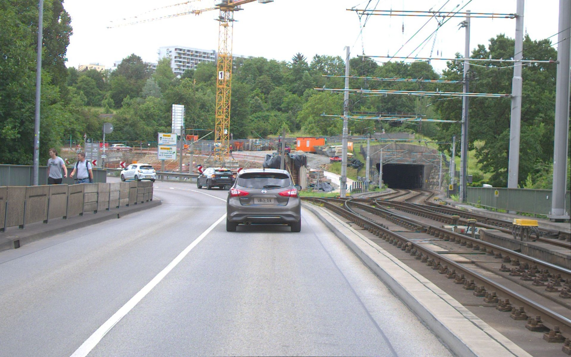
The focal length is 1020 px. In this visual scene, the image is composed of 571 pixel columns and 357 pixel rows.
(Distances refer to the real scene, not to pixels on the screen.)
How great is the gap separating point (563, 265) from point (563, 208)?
14833 mm

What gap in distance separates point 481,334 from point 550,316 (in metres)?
1.87

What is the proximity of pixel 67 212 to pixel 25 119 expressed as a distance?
9298mm

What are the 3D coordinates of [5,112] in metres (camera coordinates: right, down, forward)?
(-8.59, -1.91, 31.43)

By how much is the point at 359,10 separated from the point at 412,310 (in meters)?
33.0

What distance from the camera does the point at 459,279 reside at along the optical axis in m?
14.4

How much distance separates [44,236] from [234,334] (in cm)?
1119

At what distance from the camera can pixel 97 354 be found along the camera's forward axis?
8.15 meters

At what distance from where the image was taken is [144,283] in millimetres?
13023

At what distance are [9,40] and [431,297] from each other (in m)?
24.3

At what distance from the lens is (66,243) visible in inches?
756

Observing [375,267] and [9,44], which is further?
[9,44]

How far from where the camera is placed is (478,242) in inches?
838

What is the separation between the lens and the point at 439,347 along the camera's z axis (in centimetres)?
872

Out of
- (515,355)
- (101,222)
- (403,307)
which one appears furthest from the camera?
(101,222)

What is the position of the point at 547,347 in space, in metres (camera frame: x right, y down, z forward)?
(2.32, 1.51, 8.97)

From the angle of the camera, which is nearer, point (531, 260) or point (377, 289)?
point (377, 289)

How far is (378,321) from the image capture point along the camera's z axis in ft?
33.0

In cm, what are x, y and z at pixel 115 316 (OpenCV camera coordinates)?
(-166, 139, 1002)

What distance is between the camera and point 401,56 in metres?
31.3

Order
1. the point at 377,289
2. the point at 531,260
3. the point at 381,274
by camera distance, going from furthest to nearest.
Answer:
the point at 531,260
the point at 381,274
the point at 377,289

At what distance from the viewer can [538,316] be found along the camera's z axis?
10.4 metres

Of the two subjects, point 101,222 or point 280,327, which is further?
point 101,222
